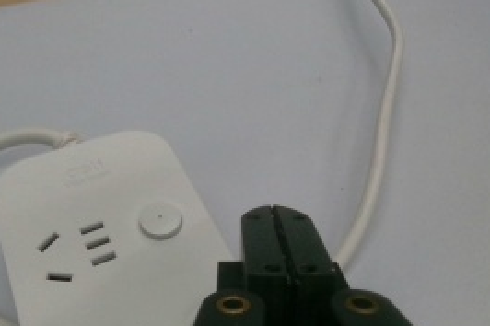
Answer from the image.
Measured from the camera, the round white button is fourteen centimetres away.
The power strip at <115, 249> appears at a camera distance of thirteen centimetres.
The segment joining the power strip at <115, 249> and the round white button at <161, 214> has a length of two centimetres.
